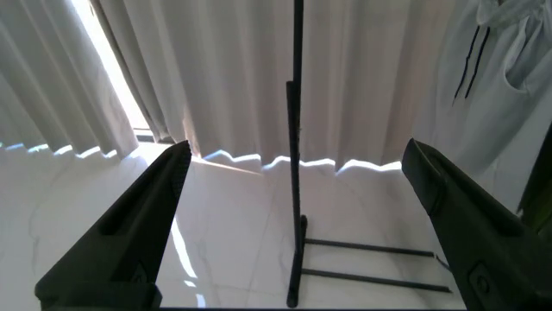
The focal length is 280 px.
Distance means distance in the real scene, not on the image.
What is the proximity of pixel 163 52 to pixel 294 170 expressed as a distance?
102.7cm

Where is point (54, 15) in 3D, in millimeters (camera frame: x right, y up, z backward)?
(-1058, 682, -1326)

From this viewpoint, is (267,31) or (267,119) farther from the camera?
(267,119)

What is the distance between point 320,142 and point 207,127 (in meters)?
0.645

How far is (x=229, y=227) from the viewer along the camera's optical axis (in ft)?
4.220

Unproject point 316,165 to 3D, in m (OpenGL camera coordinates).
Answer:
(0.236, -0.045, -1.596)

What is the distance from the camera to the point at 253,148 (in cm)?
162.4

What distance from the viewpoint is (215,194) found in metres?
1.461

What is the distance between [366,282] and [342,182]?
1.798 ft

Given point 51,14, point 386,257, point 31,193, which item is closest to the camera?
point 386,257

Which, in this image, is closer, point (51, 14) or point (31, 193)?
point (51, 14)

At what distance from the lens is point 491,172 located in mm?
584

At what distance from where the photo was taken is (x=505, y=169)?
551mm

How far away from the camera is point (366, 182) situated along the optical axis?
146.7 cm

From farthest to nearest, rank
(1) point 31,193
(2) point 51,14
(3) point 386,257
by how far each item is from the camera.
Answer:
(1) point 31,193 > (2) point 51,14 > (3) point 386,257

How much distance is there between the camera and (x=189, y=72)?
1.404 meters

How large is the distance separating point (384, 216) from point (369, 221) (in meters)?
0.078

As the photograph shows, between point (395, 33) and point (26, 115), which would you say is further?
point (26, 115)

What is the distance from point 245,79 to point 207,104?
0.283 m

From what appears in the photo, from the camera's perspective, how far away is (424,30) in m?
1.134

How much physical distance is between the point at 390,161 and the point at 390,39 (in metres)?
0.650

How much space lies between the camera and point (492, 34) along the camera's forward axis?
1.777 feet

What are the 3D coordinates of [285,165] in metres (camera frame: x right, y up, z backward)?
(0.060, -0.046, -1.612)
